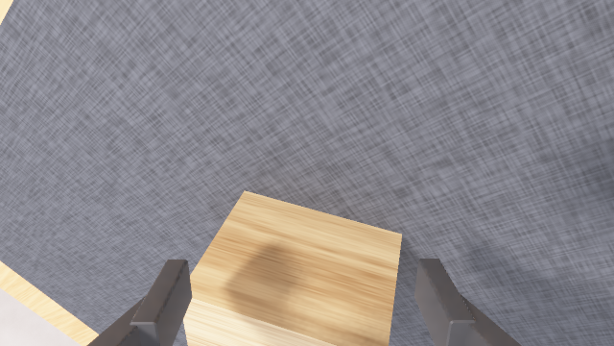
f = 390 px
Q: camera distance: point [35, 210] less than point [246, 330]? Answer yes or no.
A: No
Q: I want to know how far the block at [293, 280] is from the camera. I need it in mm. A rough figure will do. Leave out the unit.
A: 183
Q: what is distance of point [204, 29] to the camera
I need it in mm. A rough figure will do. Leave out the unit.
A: 173
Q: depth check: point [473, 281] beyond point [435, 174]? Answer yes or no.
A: Yes
